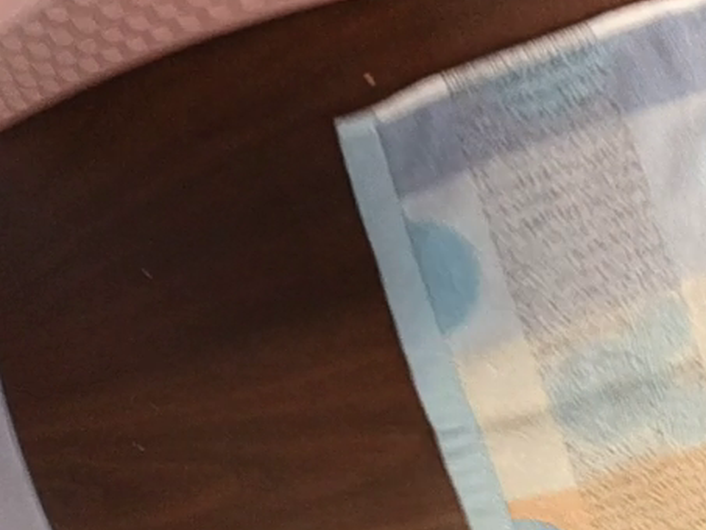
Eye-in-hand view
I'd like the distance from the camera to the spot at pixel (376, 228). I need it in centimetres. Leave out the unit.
19.5
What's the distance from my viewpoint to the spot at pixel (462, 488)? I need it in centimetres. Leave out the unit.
18.5
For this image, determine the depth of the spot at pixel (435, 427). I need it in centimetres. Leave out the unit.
18.8
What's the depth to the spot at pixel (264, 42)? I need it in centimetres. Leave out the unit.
21.0
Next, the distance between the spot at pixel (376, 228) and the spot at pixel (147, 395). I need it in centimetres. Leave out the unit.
13.6
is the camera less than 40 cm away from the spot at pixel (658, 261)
yes
